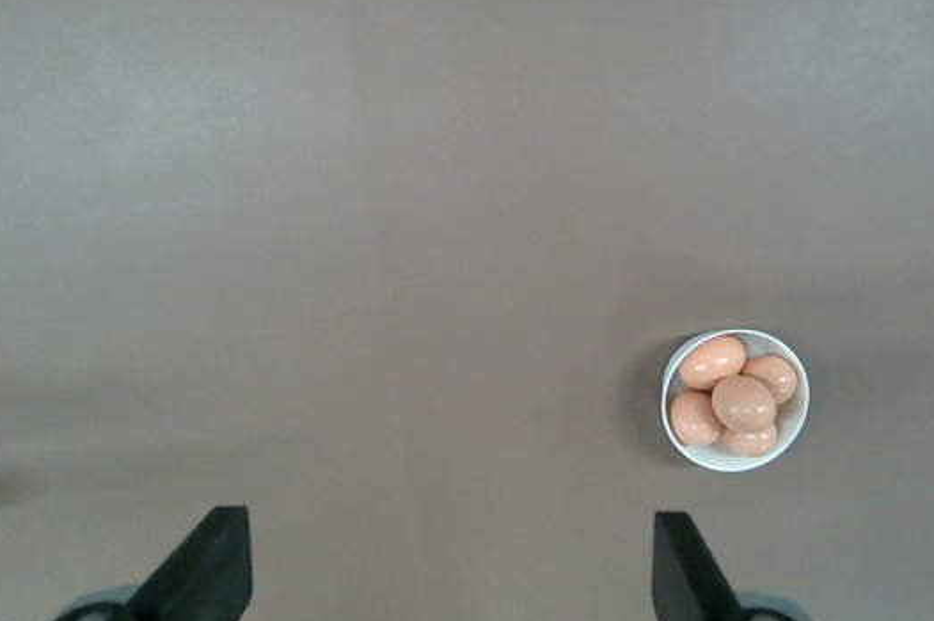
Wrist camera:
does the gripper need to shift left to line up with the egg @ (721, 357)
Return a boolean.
False
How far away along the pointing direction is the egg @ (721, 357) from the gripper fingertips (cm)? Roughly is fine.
38 cm
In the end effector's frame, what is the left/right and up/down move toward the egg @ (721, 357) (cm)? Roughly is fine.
Right 19 cm and down 5 cm
